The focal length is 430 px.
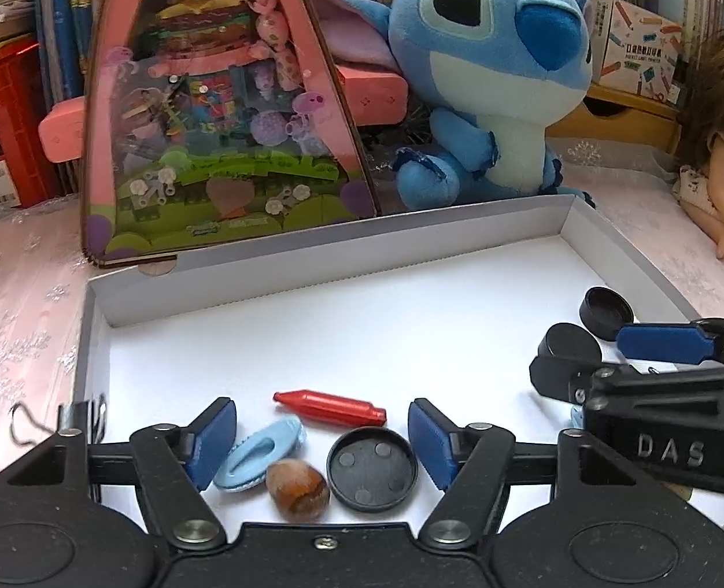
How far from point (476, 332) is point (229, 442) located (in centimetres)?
13.2

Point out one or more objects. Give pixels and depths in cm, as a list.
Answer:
- pale blue clip (262, 451): 14.6 cm
- white tray (328, 336): 20.5 cm
- upturned black cap (373, 469): 14.8 cm
- brown nut (298, 487): 13.0 cm

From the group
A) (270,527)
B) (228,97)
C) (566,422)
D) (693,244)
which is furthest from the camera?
(693,244)

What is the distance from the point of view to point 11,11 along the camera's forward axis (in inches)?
6.69

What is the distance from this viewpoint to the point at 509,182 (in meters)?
0.259

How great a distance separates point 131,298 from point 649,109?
19.75 inches

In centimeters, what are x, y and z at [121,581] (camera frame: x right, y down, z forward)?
(-3.1, 3.9, 4.1)

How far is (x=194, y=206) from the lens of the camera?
233mm

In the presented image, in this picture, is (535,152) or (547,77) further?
(535,152)

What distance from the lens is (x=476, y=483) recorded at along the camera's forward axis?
75 mm

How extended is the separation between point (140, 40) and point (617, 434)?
0.255 m

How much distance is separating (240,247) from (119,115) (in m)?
0.098

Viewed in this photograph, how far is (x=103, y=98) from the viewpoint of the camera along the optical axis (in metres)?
0.172

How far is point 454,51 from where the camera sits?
0.689 ft

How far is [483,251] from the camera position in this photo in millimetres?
260

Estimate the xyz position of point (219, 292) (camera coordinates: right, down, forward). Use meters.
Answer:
(-0.072, -0.001, 0.211)

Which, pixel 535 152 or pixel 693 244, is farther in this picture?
pixel 693 244

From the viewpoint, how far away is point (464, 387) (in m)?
0.190
